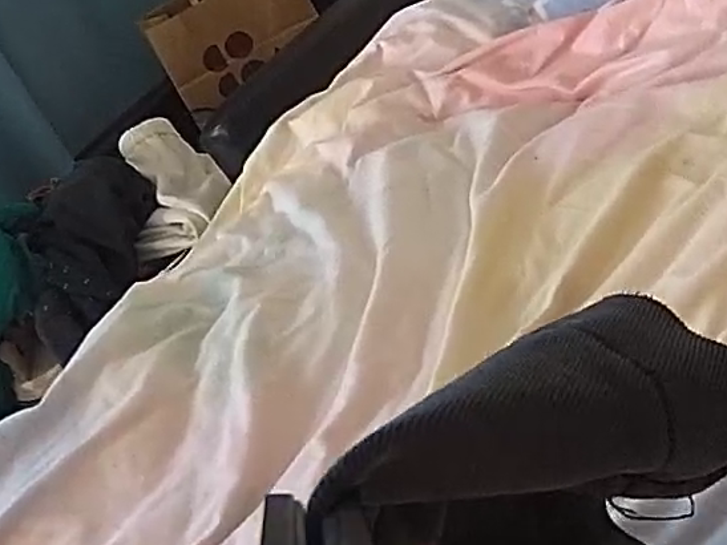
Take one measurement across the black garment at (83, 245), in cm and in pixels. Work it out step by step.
True size ≈ 23.4 cm
Endpoints: (37, 300), (144, 175)
Size in pixels = sqrt((144 - 37)^2 + (300 - 175)^2) = 165 px
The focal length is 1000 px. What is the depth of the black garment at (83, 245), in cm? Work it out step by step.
Distance from the camera = focal length * true size / size in pixels = 1000 * 23.4 / 165 = 141.8 cm
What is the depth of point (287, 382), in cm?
52.5
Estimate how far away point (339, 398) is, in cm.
48.5
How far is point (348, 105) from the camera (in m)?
0.788
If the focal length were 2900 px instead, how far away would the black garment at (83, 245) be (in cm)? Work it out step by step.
Distance from the camera = focal length * true size / size in pixels = 2900 * 23.4 / 165 = 411.3 cm
